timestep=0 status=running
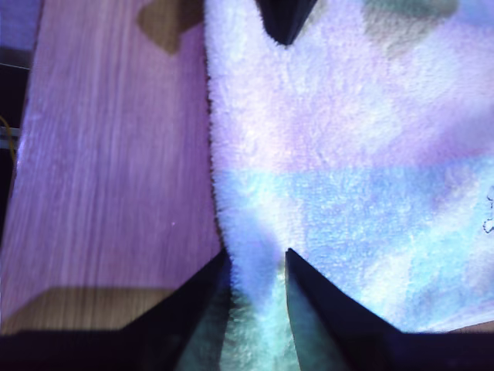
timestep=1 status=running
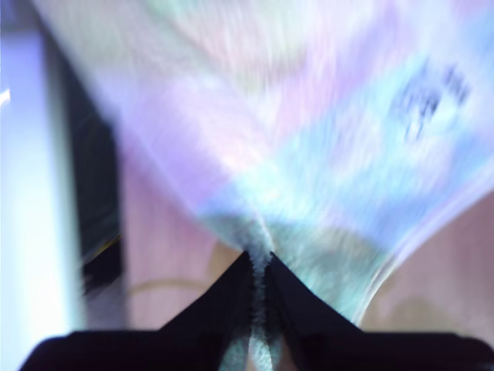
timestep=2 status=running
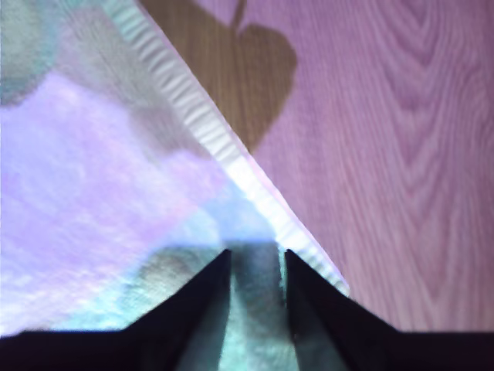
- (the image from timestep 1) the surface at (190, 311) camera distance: 0.086 m
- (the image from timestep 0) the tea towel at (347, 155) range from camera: 0.151 m
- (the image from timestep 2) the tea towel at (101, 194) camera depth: 0.146 m
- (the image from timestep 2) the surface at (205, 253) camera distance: 0.153 m
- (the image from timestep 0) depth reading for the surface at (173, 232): 0.128 m
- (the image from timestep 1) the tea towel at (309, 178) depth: 0.166 m
